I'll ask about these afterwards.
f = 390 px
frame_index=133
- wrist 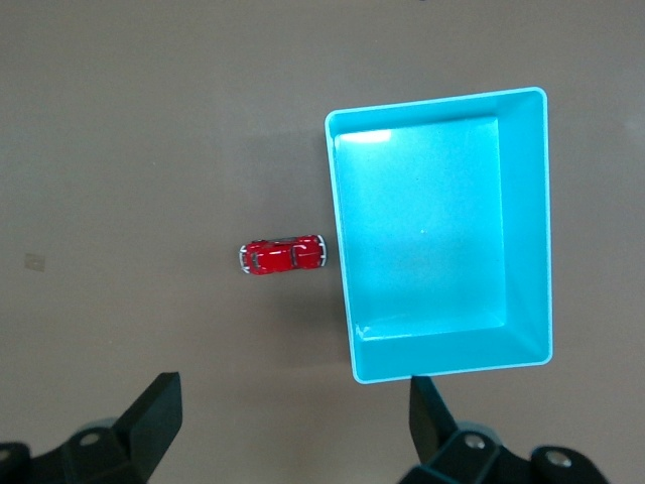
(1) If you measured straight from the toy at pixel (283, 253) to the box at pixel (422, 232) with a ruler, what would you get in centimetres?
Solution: 19.3
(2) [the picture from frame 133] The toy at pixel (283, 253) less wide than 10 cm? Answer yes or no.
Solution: yes
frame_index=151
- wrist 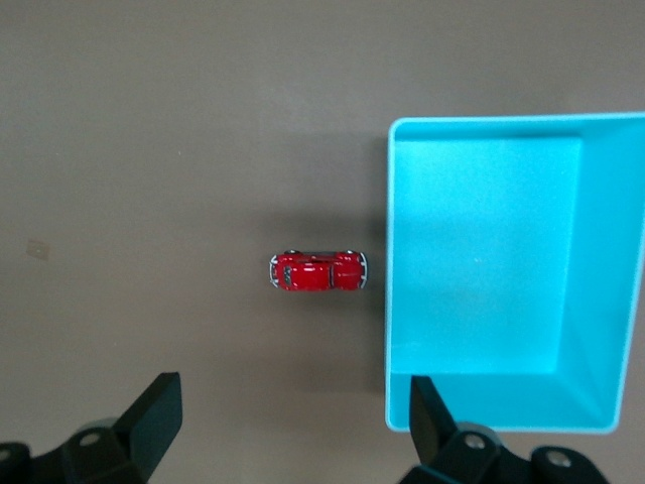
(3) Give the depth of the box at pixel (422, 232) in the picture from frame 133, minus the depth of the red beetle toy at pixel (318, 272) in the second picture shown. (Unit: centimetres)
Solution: 9.5
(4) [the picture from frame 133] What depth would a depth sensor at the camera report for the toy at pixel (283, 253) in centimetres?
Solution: 50.5
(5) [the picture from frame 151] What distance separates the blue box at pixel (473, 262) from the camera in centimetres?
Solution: 47.1
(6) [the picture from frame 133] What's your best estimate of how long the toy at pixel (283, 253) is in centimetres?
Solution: 11.6
